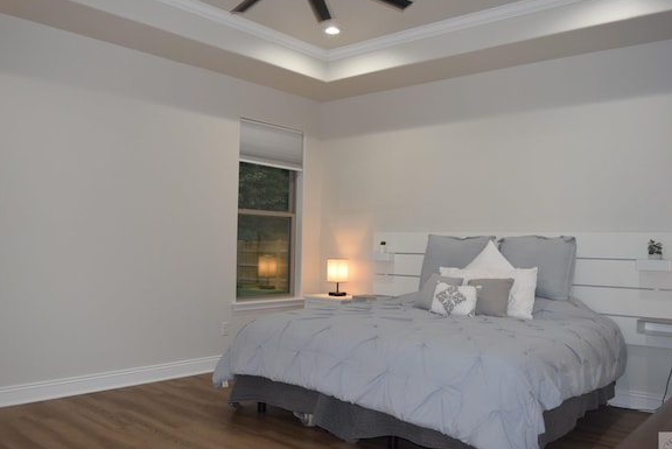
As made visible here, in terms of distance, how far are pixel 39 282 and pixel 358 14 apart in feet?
9.90

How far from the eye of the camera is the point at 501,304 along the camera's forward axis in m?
3.94

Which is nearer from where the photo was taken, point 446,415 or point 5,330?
point 446,415

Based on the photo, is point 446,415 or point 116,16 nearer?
point 446,415

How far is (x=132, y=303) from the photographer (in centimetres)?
463

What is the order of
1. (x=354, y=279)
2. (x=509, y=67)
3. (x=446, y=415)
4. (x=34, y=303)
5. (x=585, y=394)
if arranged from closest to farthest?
(x=446, y=415), (x=585, y=394), (x=34, y=303), (x=509, y=67), (x=354, y=279)

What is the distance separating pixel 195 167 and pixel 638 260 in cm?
352

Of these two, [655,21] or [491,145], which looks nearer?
[655,21]

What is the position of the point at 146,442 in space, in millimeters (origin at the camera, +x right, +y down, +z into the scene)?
(-1018, 1171, 3176)

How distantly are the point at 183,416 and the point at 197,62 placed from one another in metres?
2.86

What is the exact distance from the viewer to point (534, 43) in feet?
14.2

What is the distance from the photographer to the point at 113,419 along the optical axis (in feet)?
11.8

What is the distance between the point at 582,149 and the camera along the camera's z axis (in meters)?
4.54

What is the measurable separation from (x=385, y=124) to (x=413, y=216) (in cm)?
96

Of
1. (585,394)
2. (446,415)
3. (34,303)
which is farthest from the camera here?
(34,303)

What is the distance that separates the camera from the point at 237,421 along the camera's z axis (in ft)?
11.8

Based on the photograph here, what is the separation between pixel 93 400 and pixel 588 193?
3.87 m

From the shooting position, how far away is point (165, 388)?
14.6 ft

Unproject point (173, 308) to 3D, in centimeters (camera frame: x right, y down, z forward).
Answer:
(-136, 70, 493)

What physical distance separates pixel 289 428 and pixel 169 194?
2308 millimetres

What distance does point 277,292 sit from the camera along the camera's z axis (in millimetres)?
6000

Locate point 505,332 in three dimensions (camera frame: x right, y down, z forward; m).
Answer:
(0.94, 0.60, 3.30)

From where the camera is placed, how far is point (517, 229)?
4831mm
